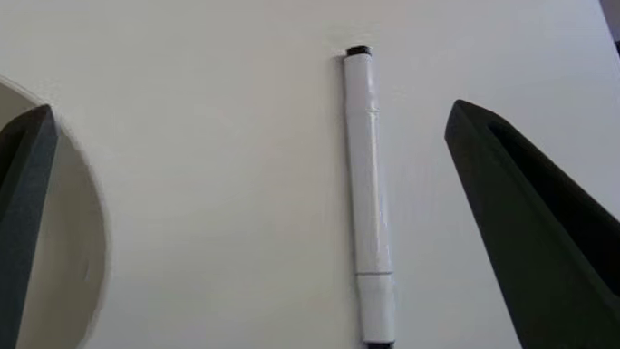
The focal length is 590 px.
Straight-line distance, pixel [563, 324] to the marker at [368, 198]: 21.8 centimeters.
Pixel [267, 299] lies at a distance from pixel [87, 13] of about 15.2 centimeters.
In camera coordinates, the marker at [368, 198] has a depth of 31.0 centimeters.
Pixel [563, 324] appears at a camera distance of 9.2 centimeters.
